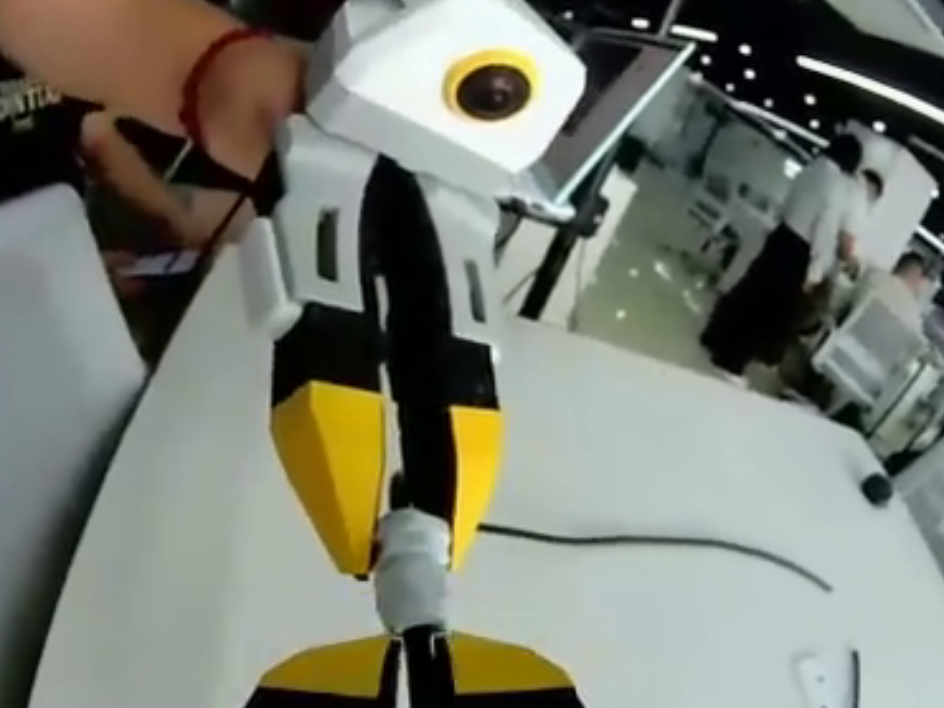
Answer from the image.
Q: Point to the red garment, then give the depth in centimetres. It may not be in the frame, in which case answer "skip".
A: skip
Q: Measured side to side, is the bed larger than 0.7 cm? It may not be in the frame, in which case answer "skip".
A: skip
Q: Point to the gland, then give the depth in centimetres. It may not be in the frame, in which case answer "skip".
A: [412, 569], 11.8 cm
